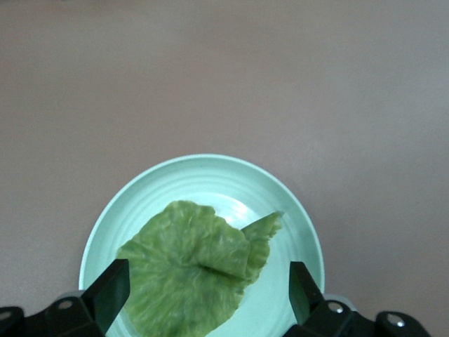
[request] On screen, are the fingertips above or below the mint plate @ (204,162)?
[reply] Below.
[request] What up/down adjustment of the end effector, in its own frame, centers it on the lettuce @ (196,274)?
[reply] Down by 3.2 cm.
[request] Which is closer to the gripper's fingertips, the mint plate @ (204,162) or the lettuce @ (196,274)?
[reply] The lettuce.
